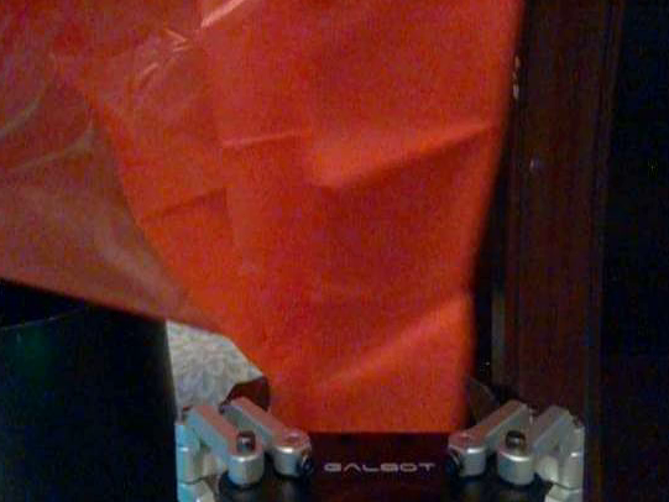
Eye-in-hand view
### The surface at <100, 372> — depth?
About 42.4 centimetres.

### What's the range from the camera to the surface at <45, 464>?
I'd estimate 41.7 centimetres.

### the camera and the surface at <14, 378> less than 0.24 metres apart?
No

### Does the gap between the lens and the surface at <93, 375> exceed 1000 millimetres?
No

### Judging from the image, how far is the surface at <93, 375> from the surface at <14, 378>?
6.7 centimetres or so.

